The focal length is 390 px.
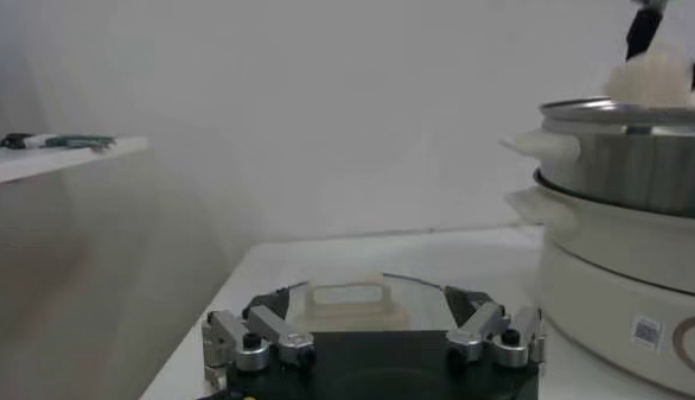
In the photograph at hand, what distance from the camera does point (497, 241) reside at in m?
0.633

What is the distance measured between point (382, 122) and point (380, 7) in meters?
0.178

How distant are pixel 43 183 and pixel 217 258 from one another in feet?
1.117

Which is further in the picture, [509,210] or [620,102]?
[509,210]

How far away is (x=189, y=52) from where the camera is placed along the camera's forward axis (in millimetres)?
640

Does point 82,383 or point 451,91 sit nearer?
point 451,91

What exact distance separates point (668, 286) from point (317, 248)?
479 mm

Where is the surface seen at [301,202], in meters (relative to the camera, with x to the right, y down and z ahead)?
(-0.082, 0.004, 0.699)

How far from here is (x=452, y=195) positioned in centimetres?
68.4

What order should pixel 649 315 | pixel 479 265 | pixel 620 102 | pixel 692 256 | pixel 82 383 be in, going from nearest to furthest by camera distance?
pixel 692 256 < pixel 649 315 < pixel 620 102 < pixel 479 265 < pixel 82 383

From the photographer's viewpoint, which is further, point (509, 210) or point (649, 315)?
point (509, 210)

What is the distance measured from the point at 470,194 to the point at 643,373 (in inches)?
15.94

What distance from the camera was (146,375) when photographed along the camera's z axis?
0.800 meters

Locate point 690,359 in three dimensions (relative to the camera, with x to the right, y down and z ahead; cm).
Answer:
(25.0, 11.6, 27.9)

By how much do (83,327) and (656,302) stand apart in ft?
3.032

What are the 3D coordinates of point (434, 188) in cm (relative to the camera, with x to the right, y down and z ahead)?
(15.3, -2.1, 68.3)

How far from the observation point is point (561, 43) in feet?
2.008

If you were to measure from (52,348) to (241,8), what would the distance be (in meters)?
0.766

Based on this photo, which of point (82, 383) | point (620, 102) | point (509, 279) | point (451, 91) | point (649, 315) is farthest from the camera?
point (82, 383)

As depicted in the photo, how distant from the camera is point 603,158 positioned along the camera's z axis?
306 millimetres

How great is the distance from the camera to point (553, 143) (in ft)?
1.096

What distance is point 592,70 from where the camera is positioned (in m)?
0.621

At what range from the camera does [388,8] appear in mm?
610
